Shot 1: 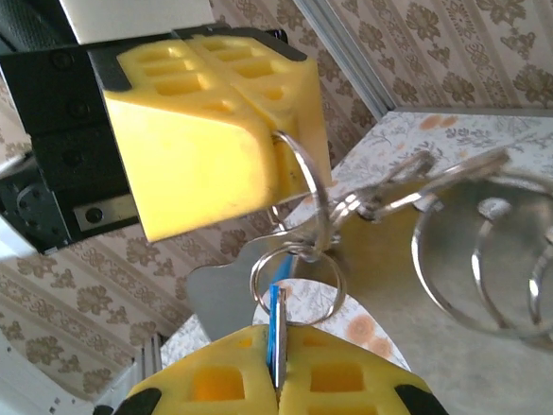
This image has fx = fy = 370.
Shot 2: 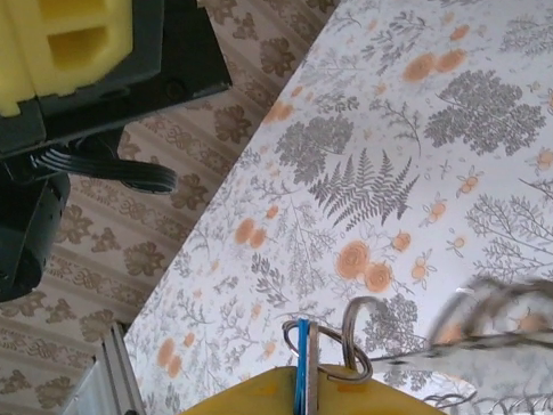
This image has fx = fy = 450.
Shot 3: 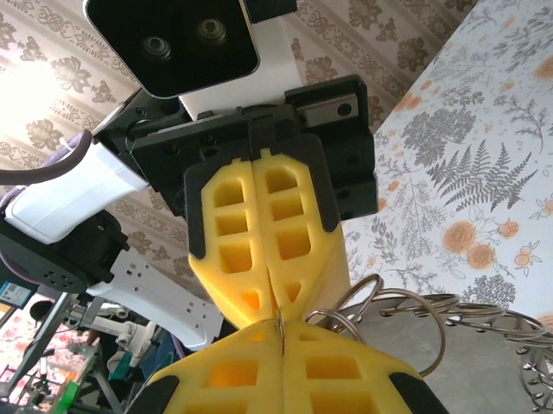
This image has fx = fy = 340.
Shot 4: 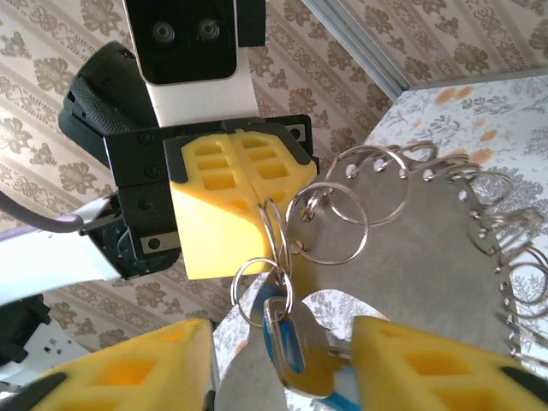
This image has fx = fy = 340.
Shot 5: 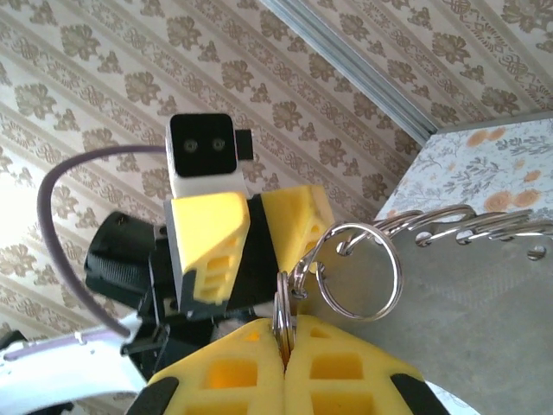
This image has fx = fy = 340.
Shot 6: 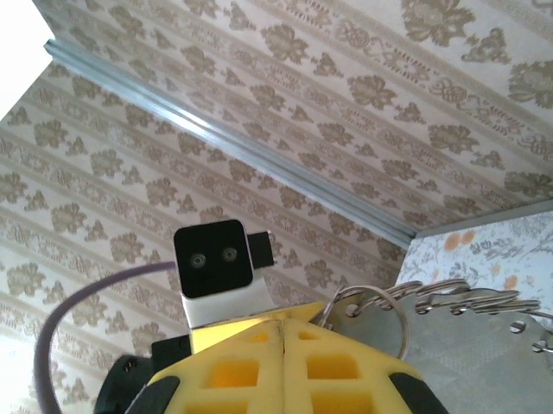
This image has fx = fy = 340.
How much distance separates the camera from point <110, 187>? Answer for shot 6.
around 73.9 cm
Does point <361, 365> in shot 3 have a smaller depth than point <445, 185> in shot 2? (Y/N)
Y
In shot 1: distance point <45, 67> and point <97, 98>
around 1.6 cm
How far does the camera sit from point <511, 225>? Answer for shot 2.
around 33.4 cm
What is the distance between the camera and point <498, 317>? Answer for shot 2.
around 30.8 cm
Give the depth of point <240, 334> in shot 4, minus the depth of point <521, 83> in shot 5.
13.9 cm
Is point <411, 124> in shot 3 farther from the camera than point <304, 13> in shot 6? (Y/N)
Y
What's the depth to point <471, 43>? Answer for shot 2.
around 46.2 cm
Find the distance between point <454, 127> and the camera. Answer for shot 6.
around 45.9 cm
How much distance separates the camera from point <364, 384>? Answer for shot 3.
around 6.0 cm
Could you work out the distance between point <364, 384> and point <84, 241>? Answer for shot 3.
around 40.9 cm
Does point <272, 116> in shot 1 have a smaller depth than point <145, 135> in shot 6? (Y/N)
Y
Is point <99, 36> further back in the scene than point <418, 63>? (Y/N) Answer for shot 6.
Y
